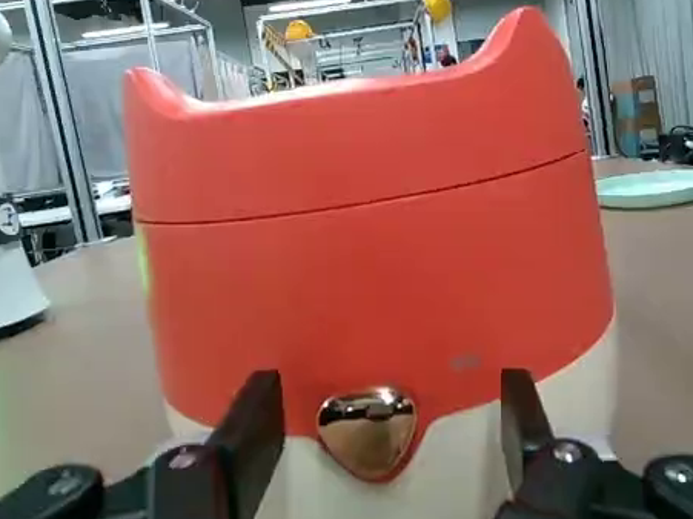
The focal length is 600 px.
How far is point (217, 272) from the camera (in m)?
0.163
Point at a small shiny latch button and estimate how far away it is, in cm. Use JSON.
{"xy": [368, 429], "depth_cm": 15.5}
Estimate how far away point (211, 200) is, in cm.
16.0
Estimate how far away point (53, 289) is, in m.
0.831
